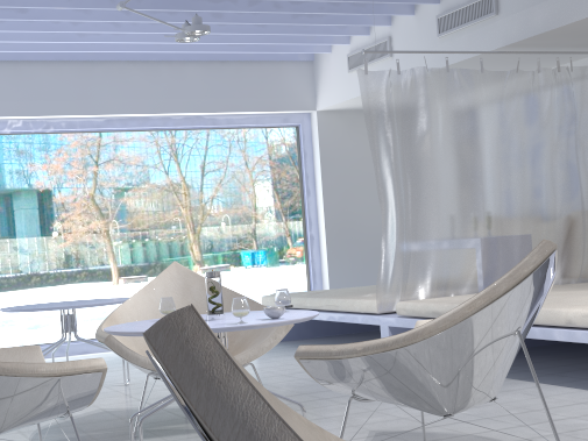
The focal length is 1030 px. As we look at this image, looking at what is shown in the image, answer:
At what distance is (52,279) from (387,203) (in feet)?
15.5

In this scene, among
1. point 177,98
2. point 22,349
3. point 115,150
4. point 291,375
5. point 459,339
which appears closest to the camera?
point 459,339

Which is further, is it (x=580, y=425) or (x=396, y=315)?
(x=396, y=315)

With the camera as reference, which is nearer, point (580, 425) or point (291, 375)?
point (580, 425)

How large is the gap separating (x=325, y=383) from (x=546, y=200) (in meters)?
4.08

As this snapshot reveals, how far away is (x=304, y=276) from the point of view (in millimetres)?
11350

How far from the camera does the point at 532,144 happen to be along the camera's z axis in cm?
703

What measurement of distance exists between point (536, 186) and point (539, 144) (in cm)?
29

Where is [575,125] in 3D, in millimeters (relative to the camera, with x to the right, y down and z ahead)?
(1914, -644, 7146)

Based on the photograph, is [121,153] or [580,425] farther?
[121,153]

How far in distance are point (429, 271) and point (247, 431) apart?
6.00 meters

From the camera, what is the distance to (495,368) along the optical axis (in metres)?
3.37

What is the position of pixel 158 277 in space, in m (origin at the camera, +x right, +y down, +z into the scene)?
(-0.68, 0.29, 5.18)

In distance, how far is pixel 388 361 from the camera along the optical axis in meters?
3.18

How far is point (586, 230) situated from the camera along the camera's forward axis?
717cm

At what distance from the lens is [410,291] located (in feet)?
21.8

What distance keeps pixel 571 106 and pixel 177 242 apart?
4870 millimetres

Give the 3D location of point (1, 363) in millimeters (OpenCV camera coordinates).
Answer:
(-933, 457, 3248)

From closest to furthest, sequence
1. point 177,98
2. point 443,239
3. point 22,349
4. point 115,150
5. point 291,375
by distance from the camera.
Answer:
1. point 22,349
2. point 291,375
3. point 443,239
4. point 177,98
5. point 115,150

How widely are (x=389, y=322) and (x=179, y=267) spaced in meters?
1.73

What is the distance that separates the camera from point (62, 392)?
3381 mm

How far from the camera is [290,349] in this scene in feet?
25.7

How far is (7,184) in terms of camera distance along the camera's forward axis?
10.1 metres
